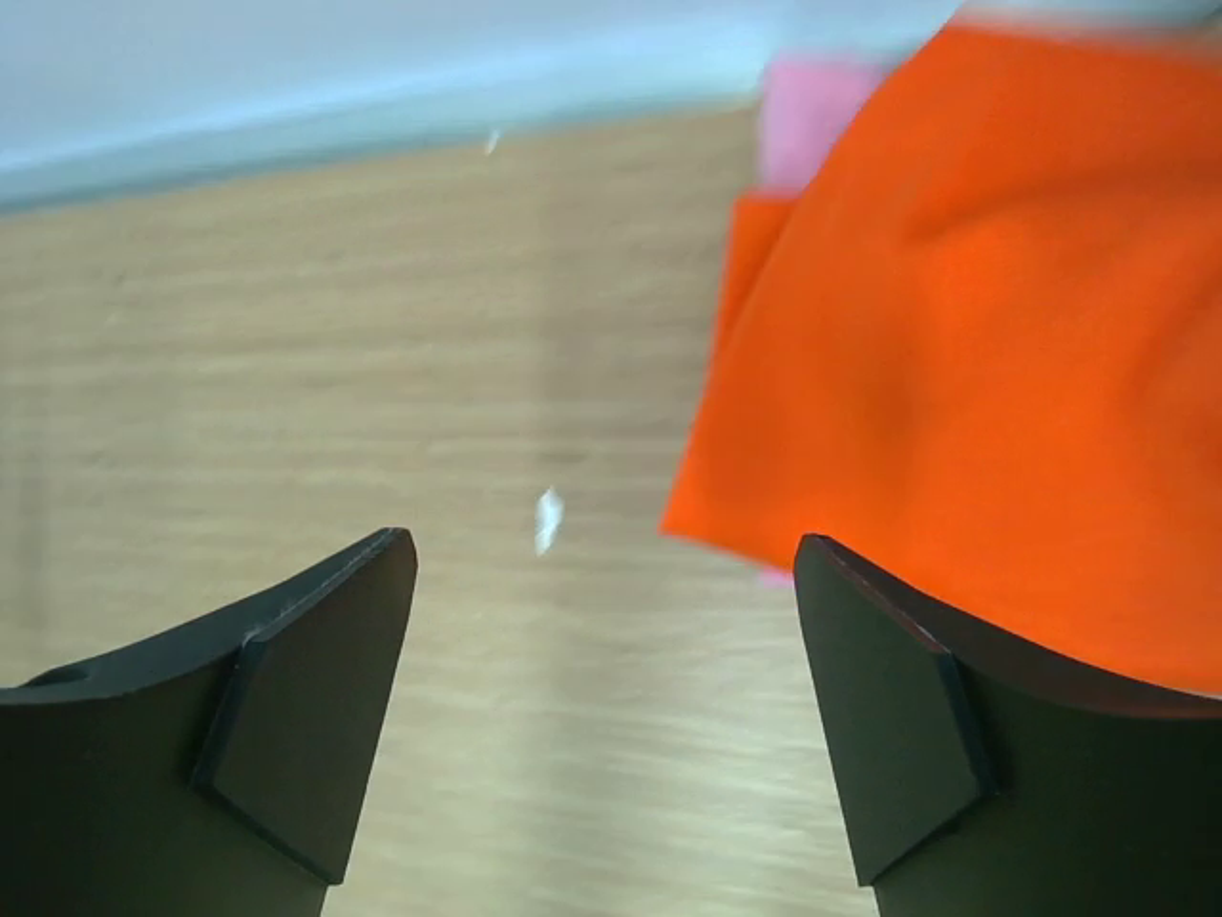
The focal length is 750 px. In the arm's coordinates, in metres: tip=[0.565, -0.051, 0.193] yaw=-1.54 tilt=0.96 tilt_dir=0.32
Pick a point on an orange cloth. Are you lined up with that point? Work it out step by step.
Orange cloth: pixel (965, 373)
Going straight down, the gripper lands at: (751, 516)
Gap right in the picture ≈ 0.076 m
Gap up in the picture ≈ 0.052 m
Picture right, in the arm's axes = (cos(yaw), sin(yaw)) = (cos(-1.54), sin(-1.54)) = (0.031, -1.000)
Picture up, in the arm's axes = (-sin(yaw), cos(yaw)) = (1.000, 0.031)
Move = gap right × picture right + gap up × picture up = 0.076 × (0.031, -1.000) + 0.052 × (1.000, 0.031) = (0.054, -0.074) m
Target = tip + move = (0.565, -0.051) + (0.054, -0.074) = (0.619, -0.125) m
Distance to move = √(0.054² + (-0.074)²) = 0.092 m
Lined up (within 0.02 m)? 0.092 ≥ 0.02, so no
